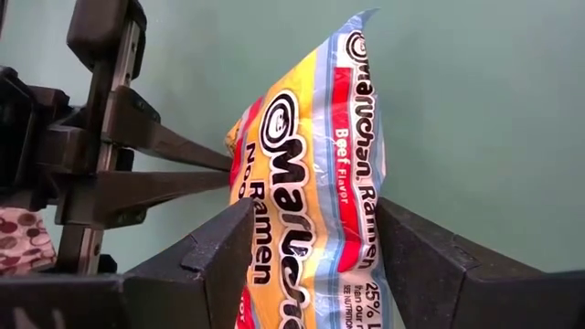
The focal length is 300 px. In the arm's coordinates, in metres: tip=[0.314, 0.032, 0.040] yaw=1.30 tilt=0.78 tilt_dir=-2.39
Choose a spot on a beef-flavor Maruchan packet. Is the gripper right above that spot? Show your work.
Beef-flavor Maruchan packet: at (314, 183)
Where the gripper would land: (320, 215)
Error right in the picture ≈ 0.005 m, ignoring height (the point only appears left of the landing spot because of the viewpoint)
Error up in the picture ≈ 0.013 m
Picture right, in the arm's axes = (cos(yaw), sin(yaw)) = (cos(1.30), sin(1.30)) = (0.267, 0.964)
Picture up, in the arm's axes = (-sin(yaw), cos(yaw)) = (-0.964, 0.267)
Move = error right × picture right + error up × picture up = 0.005 × (0.267, 0.964) + 0.013 × (-0.964, 0.267) = (-0.011, 0.008) m
Target = tip + move = (0.314, 0.032) + (-0.011, 0.008) = (0.303, 0.040) m
Length of the move = √((-0.011)² + 0.008²) = 0.014 m
Lined up (within 0.02 m)? 0.014 < 0.02, so yes
